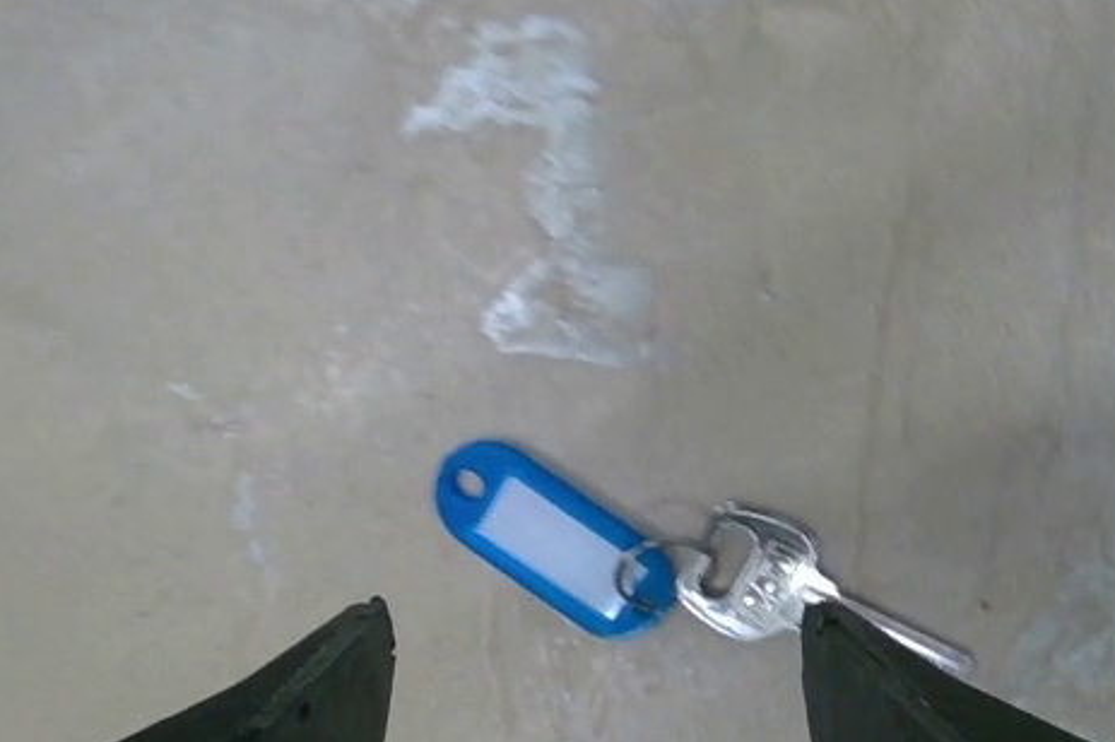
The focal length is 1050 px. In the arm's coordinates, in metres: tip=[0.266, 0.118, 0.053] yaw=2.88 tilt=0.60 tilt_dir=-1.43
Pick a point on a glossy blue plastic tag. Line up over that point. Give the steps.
Glossy blue plastic tag: at (547, 536)
Going straight down, the gripper lands at: (657, 587)
Gap right in the image ~ -0.020 m
Gap up in the image ~ 0.009 m
Image right, in the arm's axes = (cos(yaw), sin(yaw)) = (cos(2.88), sin(2.88)) = (-0.966, 0.259)
Image up, in the arm's axes = (-sin(yaw), cos(yaw)) = (-0.259, -0.966)
Move = gap right * image right + gap up * image up = -0.020 * (-0.966, 0.259) + 0.009 * (-0.259, -0.966) = (0.017, -0.014) m
Goal = tip + move = (0.266, 0.118) + (0.017, -0.014) = (0.283, 0.104) m
Length of the move = sqrt(0.017**2 + (-0.014)**2) = 0.022 m
Lined up already (within 0.02 m)? 0.022 >= 0.02, so no
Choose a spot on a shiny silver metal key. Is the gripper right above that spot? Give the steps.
Shiny silver metal key: at (757, 586)
Going straight down, the gripper lands at: (657, 587)
Gap right in the image ~ 0.017 m
Gap up in the image ~ 0.001 m
Image right, in the arm's axes = (cos(yaw), sin(yaw)) = (cos(2.88), sin(2.88)) = (-0.966, 0.259)
Image up, in the arm's axes = (-sin(yaw), cos(yaw)) = (-0.259, -0.966)
Move = gap right * image right + gap up * image up = 0.017 * (-0.966, 0.259) + 0.001 * (-0.259, -0.966) = (-0.017, 0.003) m
Goal = tip + move = (0.266, 0.118) + (-0.017, 0.003) = (0.249, 0.121) m
Length of the move = sqrt((-0.017)**2 + 0.003**2) = 0.017 m
Lined up (within 0.02 m)? 0.017 < 0.02, so yes
